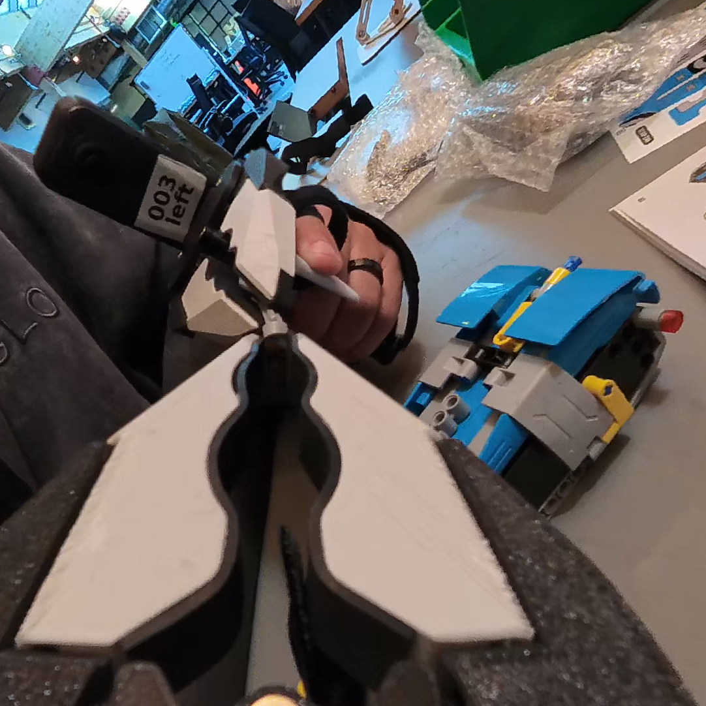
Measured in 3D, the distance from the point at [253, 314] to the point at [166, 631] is 0.11 m.
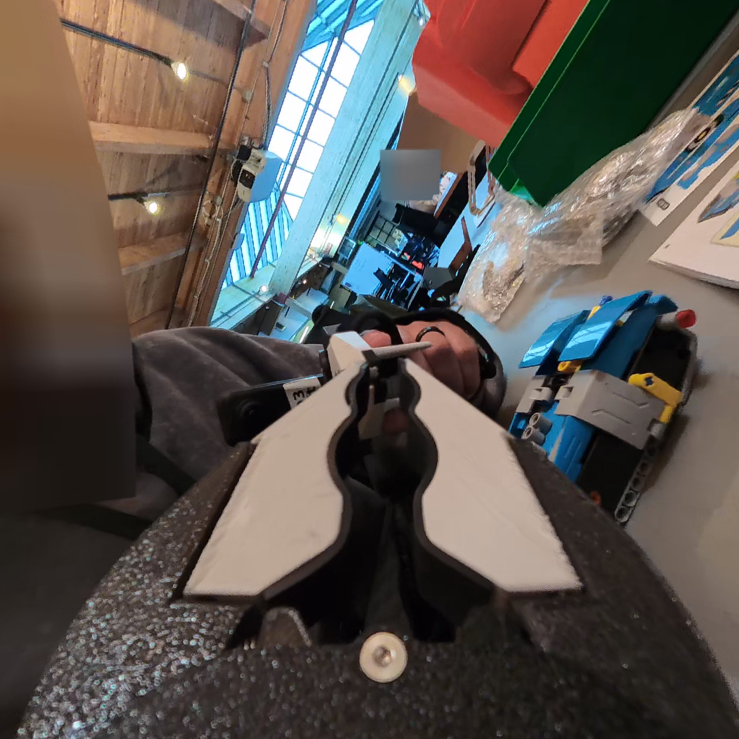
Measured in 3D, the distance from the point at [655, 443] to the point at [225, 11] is 5.52 m.
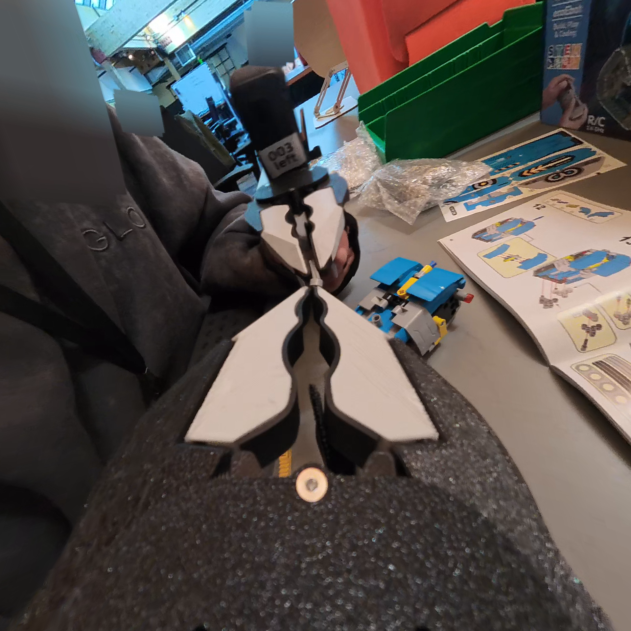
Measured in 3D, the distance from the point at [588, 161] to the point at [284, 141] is 0.34 m.
